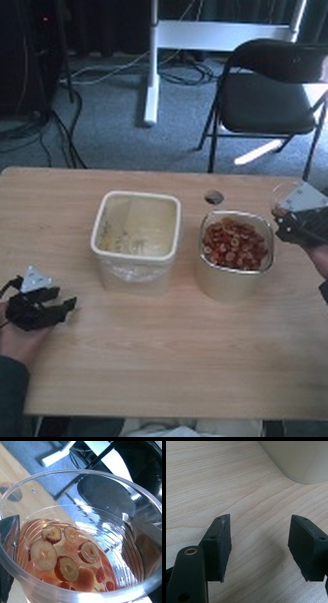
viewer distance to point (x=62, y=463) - 178.2 cm
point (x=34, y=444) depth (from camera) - 163.9 cm
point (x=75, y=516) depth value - 13.9 cm
